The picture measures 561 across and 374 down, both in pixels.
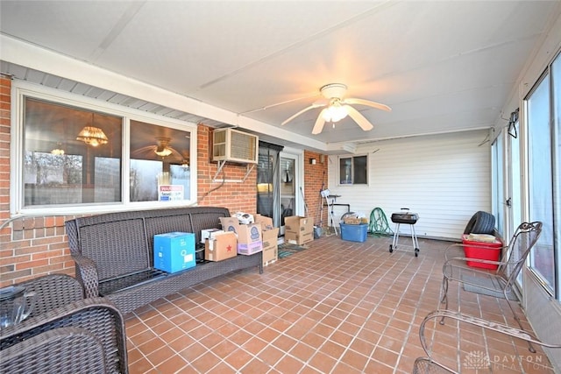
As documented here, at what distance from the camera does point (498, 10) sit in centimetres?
162

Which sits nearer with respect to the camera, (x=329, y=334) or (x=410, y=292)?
(x=329, y=334)

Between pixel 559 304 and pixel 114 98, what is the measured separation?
171 inches

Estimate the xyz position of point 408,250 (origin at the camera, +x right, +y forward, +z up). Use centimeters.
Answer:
(262, 489, -129)

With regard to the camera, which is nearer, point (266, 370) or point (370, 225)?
point (266, 370)

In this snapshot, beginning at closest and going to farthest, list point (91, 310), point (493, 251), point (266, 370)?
point (91, 310)
point (266, 370)
point (493, 251)

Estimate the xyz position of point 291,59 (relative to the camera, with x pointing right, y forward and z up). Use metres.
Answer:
(0.10, 2.21, 1.18)

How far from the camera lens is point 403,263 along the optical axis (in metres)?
4.04

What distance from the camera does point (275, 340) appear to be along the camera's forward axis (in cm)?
200

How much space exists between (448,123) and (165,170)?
500cm

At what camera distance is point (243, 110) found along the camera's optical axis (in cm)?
370

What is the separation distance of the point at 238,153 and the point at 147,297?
7.63 ft

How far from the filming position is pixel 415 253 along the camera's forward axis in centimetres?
455

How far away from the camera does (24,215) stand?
2207 mm

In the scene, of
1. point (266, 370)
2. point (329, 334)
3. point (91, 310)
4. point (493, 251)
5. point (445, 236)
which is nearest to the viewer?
point (91, 310)

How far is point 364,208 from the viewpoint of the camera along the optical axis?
22.6ft

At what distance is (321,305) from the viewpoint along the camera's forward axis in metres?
2.59

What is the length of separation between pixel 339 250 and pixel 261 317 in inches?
112

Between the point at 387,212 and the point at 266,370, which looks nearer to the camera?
the point at 266,370

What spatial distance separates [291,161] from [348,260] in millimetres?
3052

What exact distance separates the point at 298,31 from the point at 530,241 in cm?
258

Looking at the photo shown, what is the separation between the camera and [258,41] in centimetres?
195

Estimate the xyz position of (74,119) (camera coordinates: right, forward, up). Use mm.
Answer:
(-2196, 2562, 721)
